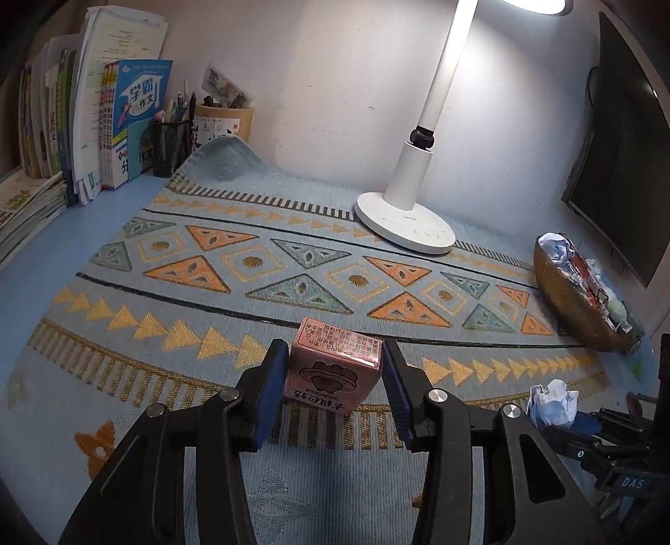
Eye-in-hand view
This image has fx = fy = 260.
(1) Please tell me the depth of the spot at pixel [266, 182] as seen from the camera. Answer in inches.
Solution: ~15.1 in
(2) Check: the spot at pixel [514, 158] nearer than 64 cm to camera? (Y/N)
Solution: Y
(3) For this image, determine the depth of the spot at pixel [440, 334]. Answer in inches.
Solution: ~8.4 in
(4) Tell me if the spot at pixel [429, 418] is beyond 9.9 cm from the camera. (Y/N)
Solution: N
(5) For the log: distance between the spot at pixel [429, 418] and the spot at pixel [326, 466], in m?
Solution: ~0.079 m
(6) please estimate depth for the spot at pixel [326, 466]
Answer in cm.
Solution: ~11.3 cm
